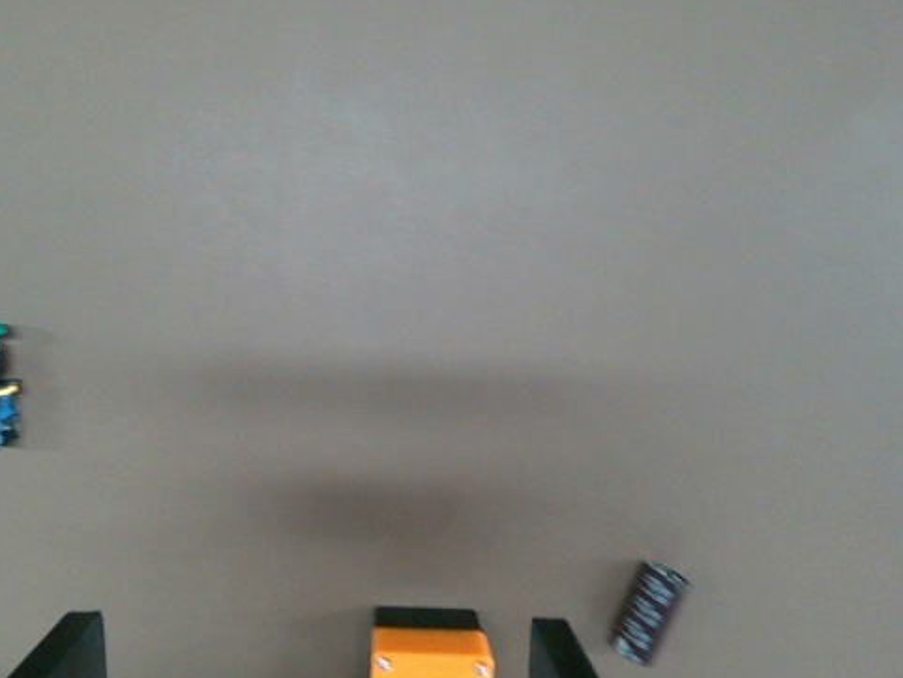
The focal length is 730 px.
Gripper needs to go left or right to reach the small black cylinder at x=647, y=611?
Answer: right
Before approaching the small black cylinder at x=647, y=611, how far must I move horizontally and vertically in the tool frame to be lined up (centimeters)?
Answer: right: 19.3 cm, down: 13.2 cm
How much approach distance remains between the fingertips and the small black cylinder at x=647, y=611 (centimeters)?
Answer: 29.2 cm
